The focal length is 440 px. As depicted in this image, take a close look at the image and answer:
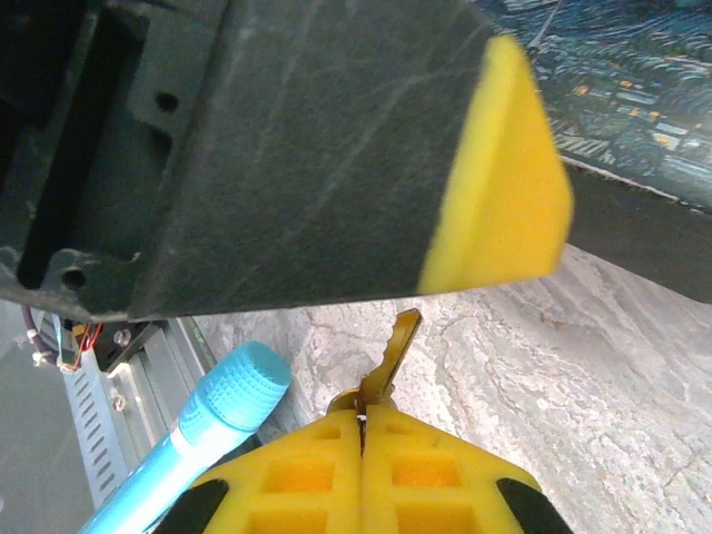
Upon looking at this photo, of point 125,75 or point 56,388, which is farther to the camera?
point 56,388

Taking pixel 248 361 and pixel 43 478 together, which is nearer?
pixel 248 361

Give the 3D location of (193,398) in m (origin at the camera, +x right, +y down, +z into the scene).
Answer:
(-0.093, 0.074, 0.244)

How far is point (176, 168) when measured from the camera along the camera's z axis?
0.053 meters

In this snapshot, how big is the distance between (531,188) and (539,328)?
0.169 meters

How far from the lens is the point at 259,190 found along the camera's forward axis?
2.03 inches

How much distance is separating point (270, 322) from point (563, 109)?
21.4 centimetres

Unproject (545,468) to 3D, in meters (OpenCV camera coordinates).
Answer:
(0.085, 0.091, 0.194)

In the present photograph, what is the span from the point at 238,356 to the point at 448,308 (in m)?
0.120

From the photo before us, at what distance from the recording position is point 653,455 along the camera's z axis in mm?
178

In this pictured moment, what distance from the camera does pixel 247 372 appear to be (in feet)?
0.779

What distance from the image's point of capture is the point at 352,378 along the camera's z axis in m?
0.253

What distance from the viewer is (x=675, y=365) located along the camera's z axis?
18.4 centimetres

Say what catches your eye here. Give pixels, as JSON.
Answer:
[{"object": "key", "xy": [392, 345]}]

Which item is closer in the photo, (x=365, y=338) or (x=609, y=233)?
(x=609, y=233)

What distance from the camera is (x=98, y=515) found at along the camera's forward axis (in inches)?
10.04

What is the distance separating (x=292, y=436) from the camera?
0.078 metres

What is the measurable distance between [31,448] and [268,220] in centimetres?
45.0
